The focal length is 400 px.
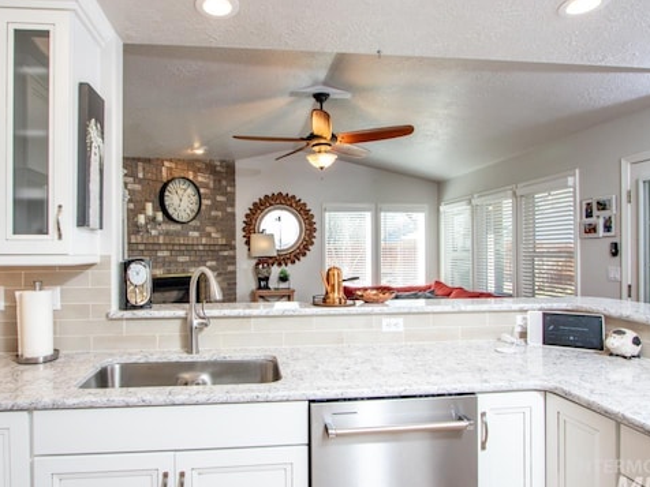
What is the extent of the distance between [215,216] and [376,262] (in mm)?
2626

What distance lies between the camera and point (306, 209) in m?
6.16

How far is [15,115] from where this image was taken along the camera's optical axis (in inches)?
53.1

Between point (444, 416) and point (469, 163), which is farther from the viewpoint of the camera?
point (469, 163)

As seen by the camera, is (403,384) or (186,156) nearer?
(403,384)

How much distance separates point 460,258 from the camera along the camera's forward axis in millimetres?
5950

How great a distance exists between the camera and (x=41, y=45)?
54.0 inches

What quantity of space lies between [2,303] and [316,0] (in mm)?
1793

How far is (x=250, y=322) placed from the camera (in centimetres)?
179

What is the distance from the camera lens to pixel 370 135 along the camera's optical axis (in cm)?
330

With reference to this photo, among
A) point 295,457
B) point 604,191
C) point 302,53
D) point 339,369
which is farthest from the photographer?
point 604,191

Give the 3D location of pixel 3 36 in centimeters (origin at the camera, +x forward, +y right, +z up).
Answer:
(133, -115, 74)

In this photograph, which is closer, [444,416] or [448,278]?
[444,416]

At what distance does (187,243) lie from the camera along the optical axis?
529 centimetres

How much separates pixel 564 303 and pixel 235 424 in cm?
173

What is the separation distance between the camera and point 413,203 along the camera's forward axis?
21.7 feet

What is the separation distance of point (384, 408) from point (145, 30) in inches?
72.5

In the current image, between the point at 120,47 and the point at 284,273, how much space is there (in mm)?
4225

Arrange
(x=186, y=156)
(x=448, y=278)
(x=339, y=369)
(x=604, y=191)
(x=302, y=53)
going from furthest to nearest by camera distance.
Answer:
(x=448, y=278), (x=186, y=156), (x=604, y=191), (x=302, y=53), (x=339, y=369)

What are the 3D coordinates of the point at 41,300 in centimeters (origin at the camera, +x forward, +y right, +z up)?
(149, -113, -23)

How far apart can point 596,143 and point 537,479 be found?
10.3 feet

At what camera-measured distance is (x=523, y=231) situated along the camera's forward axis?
4.52 m

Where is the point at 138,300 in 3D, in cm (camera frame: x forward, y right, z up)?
(176, -86, -27)
